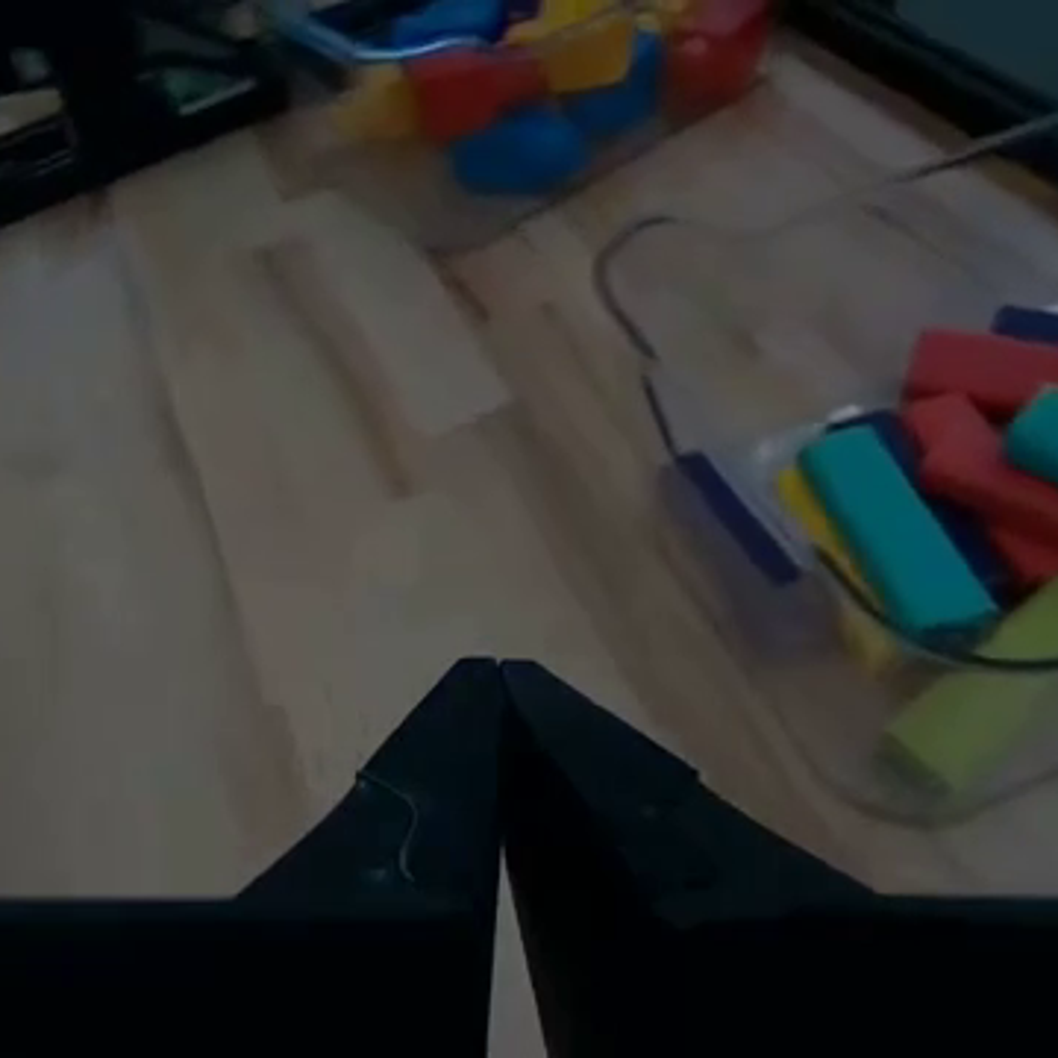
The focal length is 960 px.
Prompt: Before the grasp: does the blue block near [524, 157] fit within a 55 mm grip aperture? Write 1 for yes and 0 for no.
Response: 1

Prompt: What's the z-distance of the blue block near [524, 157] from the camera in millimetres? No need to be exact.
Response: Close to 469 mm.

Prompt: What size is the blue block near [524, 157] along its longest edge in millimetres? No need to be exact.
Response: I'd guess 60 mm.

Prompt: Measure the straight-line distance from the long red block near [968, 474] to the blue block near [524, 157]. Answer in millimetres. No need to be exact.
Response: About 271 mm apart.

